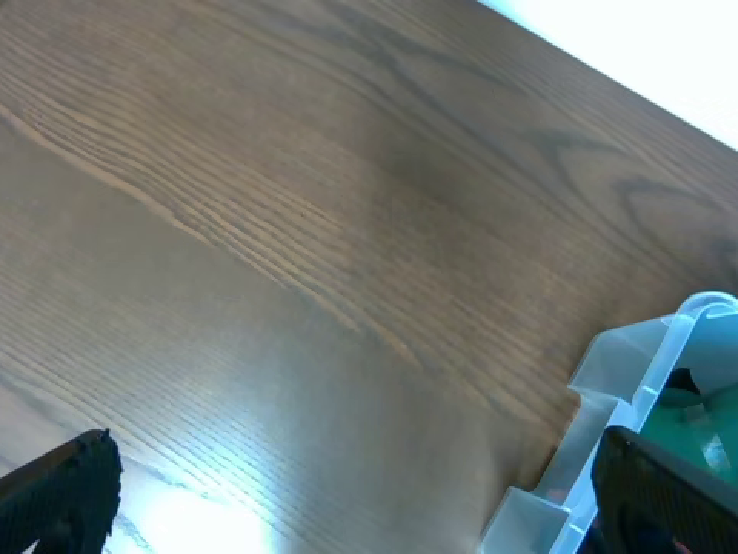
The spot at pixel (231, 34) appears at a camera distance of 47.6 centimeters.
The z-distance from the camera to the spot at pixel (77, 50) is 45.3 centimeters.
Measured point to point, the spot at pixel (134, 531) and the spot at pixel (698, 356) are 49.7 centimeters apart.
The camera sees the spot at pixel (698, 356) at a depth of 43.2 centimeters.
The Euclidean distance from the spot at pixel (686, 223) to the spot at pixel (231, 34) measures 48.8 centimeters.
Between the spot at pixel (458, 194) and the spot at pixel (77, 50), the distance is 38.6 centimeters.
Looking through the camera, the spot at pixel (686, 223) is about 51.3 centimeters away.
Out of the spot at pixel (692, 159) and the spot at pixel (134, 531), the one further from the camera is the spot at pixel (692, 159).
